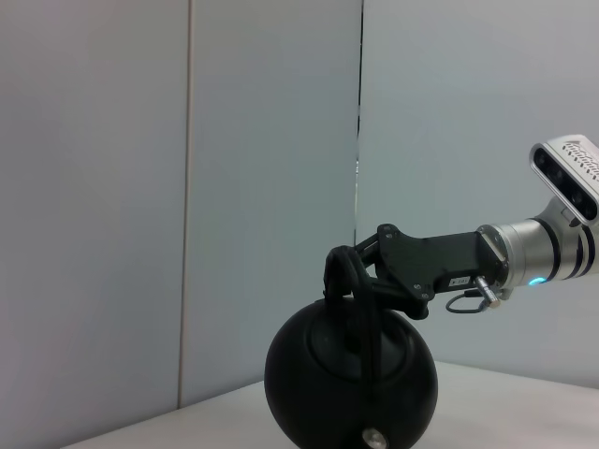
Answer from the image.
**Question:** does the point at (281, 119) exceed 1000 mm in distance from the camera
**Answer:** Nope

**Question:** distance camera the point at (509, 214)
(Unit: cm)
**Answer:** 84.7 cm, roughly.

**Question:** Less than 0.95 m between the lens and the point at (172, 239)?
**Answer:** Yep

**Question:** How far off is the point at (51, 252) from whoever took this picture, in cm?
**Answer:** Its depth is about 50.9 cm.

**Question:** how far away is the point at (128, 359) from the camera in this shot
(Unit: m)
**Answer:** 0.582 m or so.

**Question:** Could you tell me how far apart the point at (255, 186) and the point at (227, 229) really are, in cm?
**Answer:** About 7.6 cm apart.

